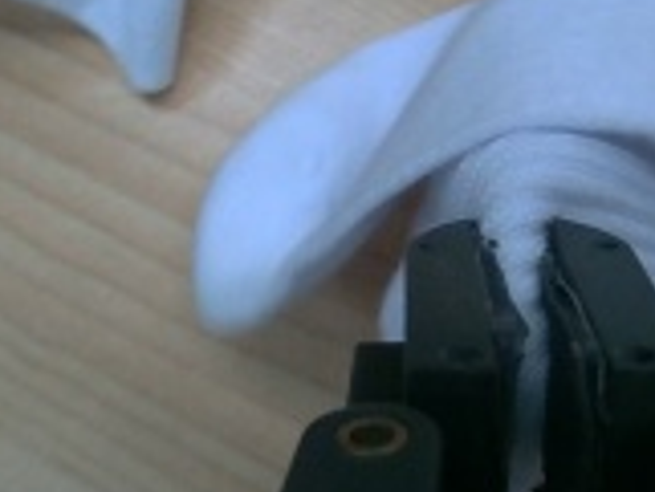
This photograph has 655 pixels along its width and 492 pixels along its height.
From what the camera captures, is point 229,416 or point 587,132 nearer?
point 587,132

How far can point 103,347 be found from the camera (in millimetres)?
188

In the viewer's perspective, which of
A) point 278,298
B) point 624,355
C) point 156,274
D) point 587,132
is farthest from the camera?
point 156,274

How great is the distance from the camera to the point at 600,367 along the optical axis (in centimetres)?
7.6

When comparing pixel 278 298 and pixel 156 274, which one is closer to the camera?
pixel 278 298

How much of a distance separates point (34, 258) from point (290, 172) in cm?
6.2

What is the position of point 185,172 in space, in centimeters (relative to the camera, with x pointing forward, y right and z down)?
(19.2, -2.9, -1.6)

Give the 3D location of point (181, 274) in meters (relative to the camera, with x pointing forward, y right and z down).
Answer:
(0.187, -0.029, 0.006)

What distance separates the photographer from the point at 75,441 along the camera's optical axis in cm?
18.6

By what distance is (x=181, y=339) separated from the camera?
0.605 feet

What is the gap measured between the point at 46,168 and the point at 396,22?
0.270 ft

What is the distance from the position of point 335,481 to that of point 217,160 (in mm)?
131

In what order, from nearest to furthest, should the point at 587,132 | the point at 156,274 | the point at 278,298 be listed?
the point at 587,132, the point at 278,298, the point at 156,274

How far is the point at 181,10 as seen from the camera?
19.4cm

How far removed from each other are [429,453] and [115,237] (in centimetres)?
13.5

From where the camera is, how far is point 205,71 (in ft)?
0.65

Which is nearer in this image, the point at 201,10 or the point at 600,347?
the point at 600,347

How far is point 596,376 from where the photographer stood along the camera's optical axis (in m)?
0.08

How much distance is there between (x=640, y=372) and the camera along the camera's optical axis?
7.2 cm

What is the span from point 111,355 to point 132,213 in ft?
0.10

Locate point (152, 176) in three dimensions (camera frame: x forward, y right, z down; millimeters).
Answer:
(194, -36, -15)

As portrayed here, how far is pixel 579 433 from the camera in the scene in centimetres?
7.8

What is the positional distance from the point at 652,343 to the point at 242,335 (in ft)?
0.37
